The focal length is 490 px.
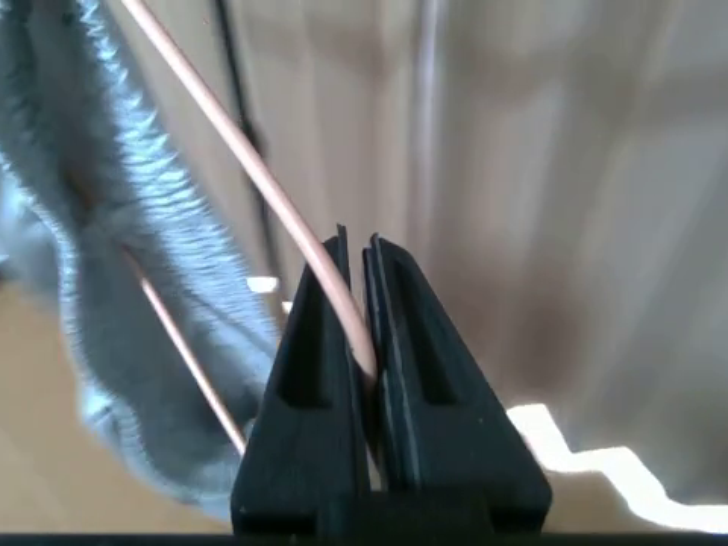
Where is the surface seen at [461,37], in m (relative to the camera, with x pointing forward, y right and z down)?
(0.659, 0.127, -0.309)

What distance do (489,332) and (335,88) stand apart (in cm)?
58.2

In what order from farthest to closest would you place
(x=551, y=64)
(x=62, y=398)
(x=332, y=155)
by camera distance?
(x=62, y=398), (x=332, y=155), (x=551, y=64)

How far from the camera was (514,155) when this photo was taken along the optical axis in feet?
2.44

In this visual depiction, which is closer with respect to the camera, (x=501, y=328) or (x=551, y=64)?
(x=551, y=64)

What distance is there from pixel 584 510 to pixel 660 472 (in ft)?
0.62

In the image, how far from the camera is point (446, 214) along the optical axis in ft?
2.88

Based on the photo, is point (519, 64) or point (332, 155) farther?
point (332, 155)

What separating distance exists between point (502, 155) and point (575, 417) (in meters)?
0.65

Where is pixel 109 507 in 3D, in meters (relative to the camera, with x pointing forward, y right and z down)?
(1.071, -0.575, 0.532)

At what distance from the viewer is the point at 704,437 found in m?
0.97

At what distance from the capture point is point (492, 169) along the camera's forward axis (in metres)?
0.78

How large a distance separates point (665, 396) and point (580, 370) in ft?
0.47

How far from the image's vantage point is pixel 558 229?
795 mm

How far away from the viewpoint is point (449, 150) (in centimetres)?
78.8

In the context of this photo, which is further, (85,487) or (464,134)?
(85,487)

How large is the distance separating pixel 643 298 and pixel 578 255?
0.400ft

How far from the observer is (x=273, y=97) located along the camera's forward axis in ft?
2.92

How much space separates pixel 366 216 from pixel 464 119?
0.30m

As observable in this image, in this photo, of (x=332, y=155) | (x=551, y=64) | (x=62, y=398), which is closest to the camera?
(x=551, y=64)

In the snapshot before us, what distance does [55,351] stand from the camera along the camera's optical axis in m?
1.38

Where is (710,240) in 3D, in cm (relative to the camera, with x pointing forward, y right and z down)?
(70.8, 46.8, -4.4)

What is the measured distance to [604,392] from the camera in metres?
1.02
